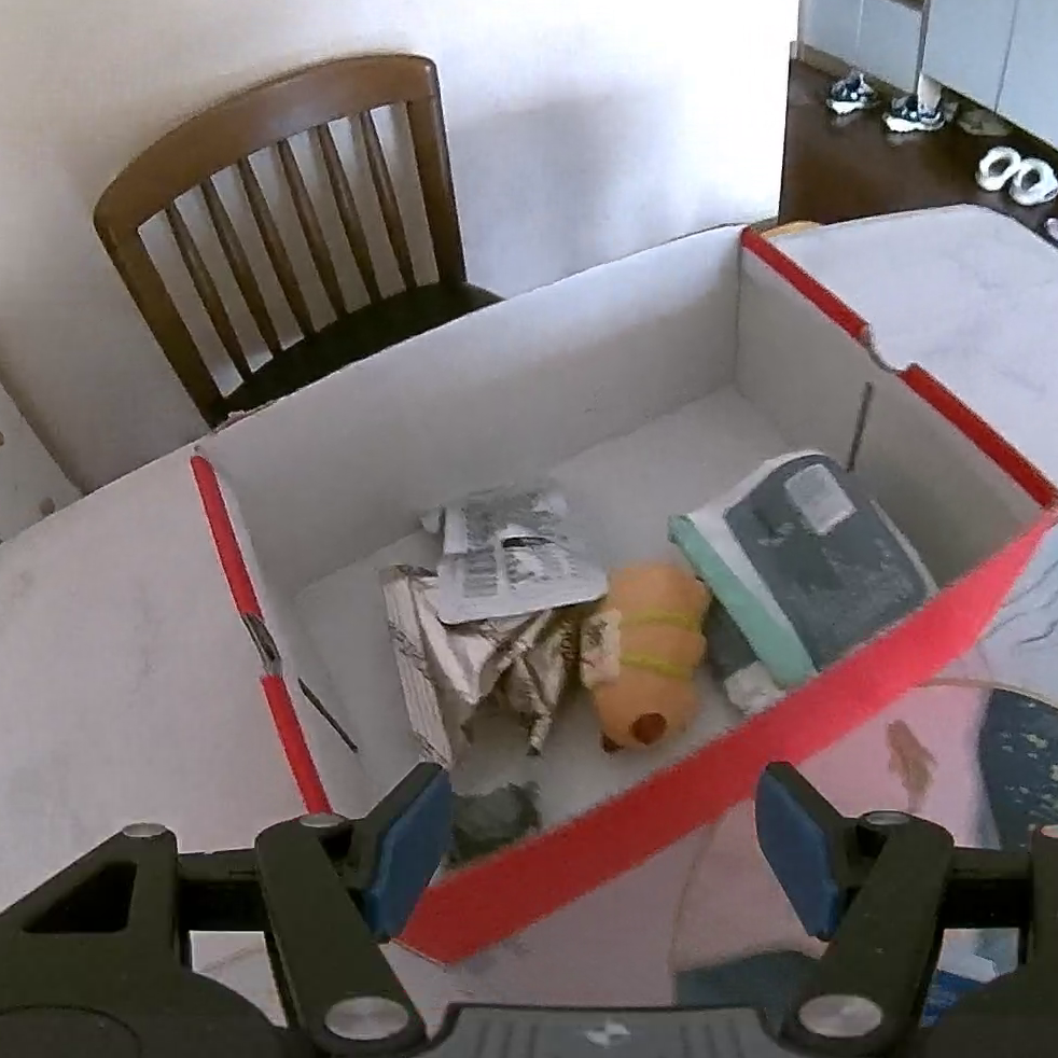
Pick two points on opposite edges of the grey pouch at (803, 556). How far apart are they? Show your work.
Real size ≈ 7.6 cm
Endpoints: (726, 612), (875, 505)
Size in the image = √((875 - 726)² + (612 - 505)²) = 183 px
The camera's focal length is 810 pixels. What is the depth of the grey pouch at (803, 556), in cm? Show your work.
Depth = focal length · real size / size in the image = 810 · 7.6 / 183 = 33.6 cm
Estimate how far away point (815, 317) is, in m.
0.34
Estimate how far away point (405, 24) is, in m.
0.81
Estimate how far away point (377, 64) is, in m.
0.80
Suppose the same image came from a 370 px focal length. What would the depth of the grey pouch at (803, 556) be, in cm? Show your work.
Depth = focal length · real size / size in the image = 370 · 7.6 / 183 = 15.4 cm
